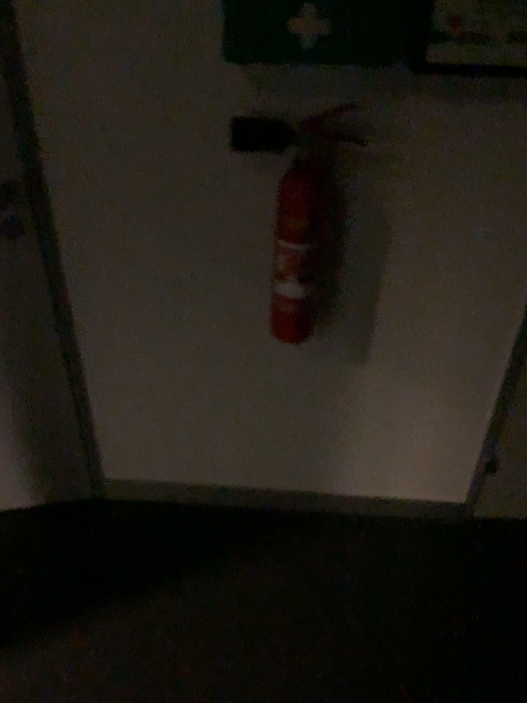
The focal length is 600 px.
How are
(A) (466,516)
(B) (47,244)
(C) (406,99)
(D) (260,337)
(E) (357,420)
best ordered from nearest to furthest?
(C) (406,99) < (B) (47,244) < (D) (260,337) < (E) (357,420) < (A) (466,516)

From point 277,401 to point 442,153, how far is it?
0.77 m

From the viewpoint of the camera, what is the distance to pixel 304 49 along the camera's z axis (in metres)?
1.06

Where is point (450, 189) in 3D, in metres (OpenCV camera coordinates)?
(0.41, -0.34, 1.30)

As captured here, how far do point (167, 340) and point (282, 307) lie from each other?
0.35 m

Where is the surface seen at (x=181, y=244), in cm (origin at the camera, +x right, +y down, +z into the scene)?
(-19, -23, 140)

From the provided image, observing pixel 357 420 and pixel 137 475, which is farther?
pixel 137 475

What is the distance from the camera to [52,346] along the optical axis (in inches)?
61.8

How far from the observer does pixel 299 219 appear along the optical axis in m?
1.25

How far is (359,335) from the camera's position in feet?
5.02

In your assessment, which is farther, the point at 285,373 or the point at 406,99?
the point at 285,373

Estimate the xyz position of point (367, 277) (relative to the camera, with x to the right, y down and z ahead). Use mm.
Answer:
(254, -160, 1434)

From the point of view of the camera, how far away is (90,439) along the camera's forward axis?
178cm

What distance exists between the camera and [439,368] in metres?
1.58

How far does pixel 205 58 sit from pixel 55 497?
1.36 m

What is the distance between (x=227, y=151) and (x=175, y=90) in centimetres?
16

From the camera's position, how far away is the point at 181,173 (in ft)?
4.28

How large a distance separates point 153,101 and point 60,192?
0.99ft

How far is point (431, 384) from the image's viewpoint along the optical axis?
5.30ft

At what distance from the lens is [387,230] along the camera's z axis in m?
1.36

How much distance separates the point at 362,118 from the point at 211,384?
0.79 metres

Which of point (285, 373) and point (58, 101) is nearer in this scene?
point (58, 101)

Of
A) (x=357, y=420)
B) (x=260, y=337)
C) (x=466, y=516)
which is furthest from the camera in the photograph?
(x=466, y=516)
